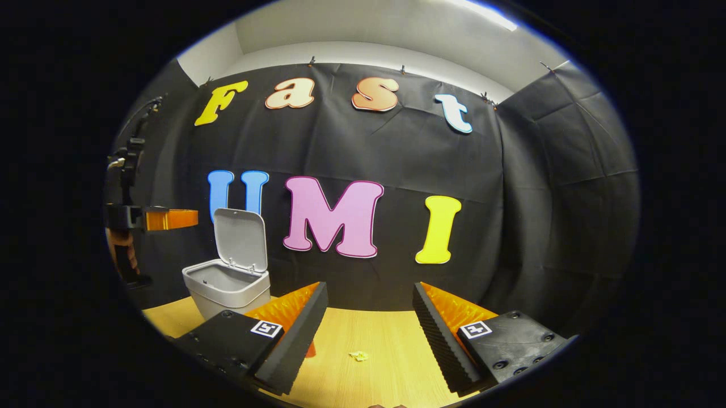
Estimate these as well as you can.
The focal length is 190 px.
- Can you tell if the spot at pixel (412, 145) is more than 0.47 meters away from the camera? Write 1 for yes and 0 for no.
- 1
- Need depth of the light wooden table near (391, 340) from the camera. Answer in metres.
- 0.505 meters
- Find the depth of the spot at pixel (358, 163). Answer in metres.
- 0.726 meters
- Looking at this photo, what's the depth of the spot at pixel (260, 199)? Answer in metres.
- 0.690 meters
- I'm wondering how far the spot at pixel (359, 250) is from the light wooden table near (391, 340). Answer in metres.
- 0.450 meters
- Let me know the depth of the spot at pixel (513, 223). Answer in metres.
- 0.732 meters
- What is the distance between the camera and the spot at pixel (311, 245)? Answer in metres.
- 0.712 meters
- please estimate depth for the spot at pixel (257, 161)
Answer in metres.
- 0.679 meters
